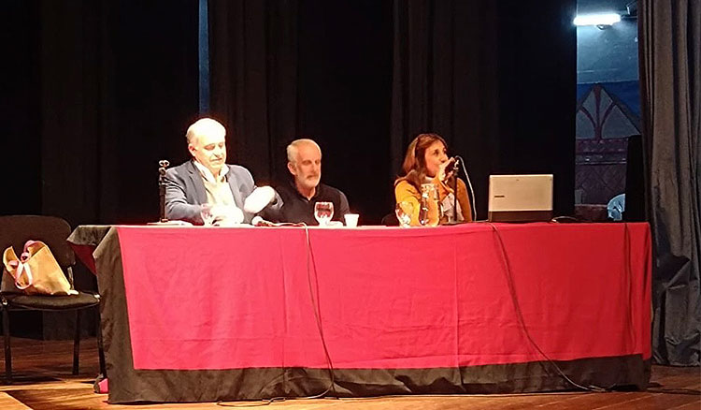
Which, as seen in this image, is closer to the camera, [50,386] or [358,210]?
[50,386]

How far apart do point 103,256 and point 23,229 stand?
51.0 inches

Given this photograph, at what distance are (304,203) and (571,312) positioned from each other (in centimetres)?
130

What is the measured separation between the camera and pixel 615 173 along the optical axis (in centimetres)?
894

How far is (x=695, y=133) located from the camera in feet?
17.4

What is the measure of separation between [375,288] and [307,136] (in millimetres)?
2765

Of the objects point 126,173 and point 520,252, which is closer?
point 520,252

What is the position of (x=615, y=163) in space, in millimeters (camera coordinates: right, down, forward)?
(2178, -342, 8969)

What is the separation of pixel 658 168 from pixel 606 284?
3.83 feet

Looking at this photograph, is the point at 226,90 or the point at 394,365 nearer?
the point at 394,365

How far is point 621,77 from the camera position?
9078mm

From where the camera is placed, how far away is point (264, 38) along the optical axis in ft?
21.4

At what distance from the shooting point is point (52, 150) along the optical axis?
6.52m

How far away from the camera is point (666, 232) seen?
17.5 ft

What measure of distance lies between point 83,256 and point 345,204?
4.35 feet

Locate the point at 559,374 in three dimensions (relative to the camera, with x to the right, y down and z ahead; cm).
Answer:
(84, 68, 437)

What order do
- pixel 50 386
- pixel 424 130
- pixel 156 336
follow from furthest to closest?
1. pixel 424 130
2. pixel 50 386
3. pixel 156 336

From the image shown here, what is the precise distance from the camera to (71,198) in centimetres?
657

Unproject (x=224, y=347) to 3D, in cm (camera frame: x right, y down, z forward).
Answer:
(-47, 53, 404)

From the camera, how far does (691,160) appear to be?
5301mm

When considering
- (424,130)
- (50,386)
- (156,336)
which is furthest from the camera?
(424,130)

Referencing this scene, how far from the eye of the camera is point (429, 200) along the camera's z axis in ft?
14.8

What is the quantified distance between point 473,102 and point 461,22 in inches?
18.2
